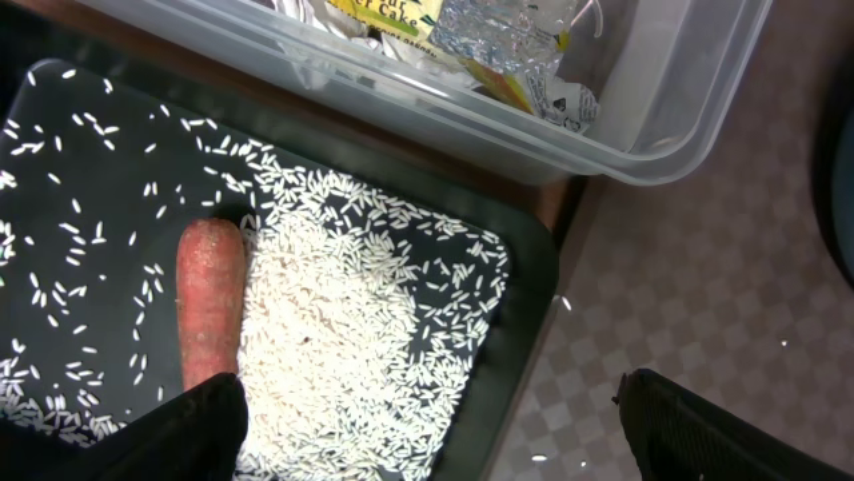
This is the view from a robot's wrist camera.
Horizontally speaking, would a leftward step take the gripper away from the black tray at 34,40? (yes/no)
No.
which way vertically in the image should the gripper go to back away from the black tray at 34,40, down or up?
down
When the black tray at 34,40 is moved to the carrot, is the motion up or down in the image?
down
